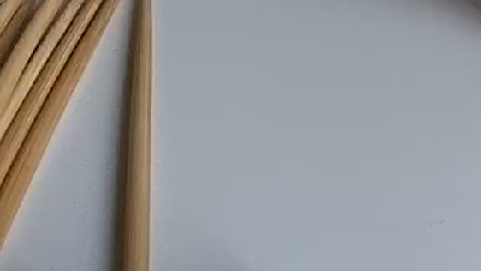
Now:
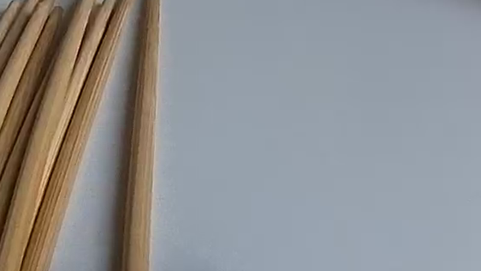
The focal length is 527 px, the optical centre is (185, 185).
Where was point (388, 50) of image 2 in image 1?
[356, 63]
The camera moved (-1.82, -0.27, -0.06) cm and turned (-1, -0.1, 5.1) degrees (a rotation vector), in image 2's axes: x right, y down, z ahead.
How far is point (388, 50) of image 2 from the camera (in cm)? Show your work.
In image 1: (356, 63)
Lens distortion: too large to triangulate
Estimated depth ≈ 18.9 cm
